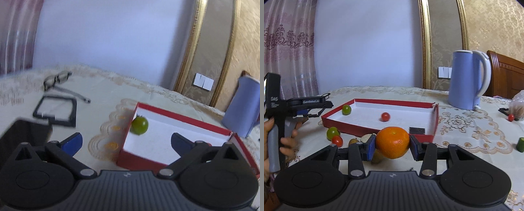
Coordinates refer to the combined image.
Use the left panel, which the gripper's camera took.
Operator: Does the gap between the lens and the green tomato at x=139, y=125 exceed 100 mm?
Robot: Yes.
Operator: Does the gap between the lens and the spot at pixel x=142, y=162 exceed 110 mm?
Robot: Yes.
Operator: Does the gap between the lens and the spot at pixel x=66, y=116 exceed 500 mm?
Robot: No.
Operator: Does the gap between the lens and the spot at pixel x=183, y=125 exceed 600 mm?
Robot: No.
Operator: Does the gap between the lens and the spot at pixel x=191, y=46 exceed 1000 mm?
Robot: No.
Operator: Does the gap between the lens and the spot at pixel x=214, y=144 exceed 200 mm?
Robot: Yes.
